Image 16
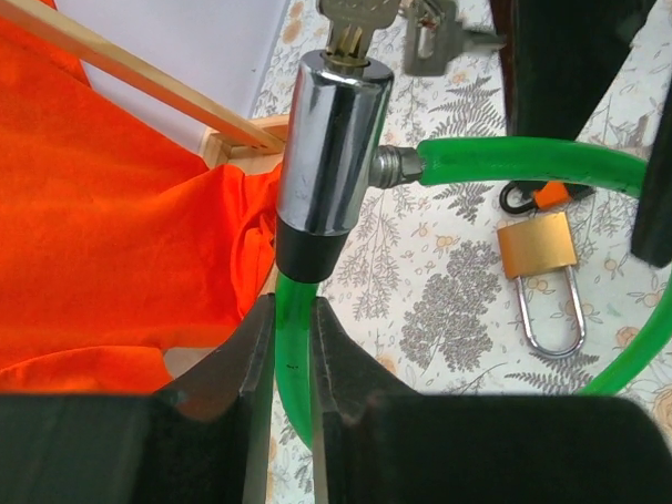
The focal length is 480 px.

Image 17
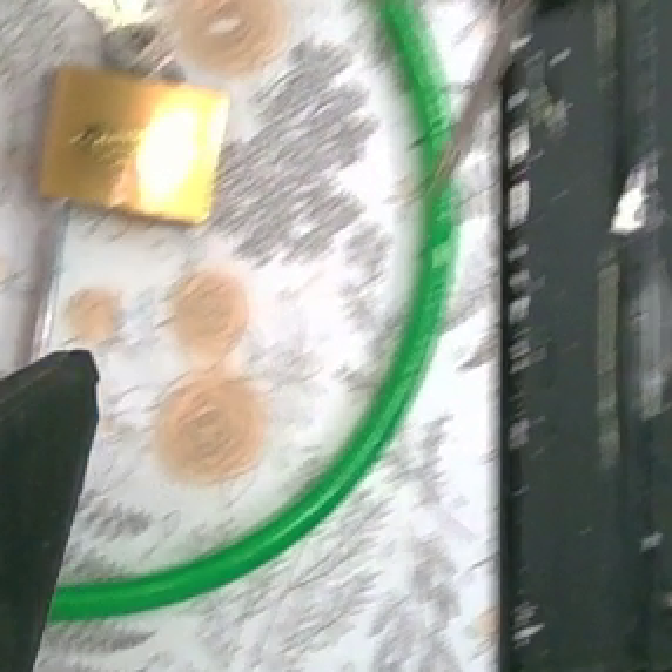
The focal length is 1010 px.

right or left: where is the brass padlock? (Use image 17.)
Left

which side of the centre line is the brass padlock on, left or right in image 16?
Right

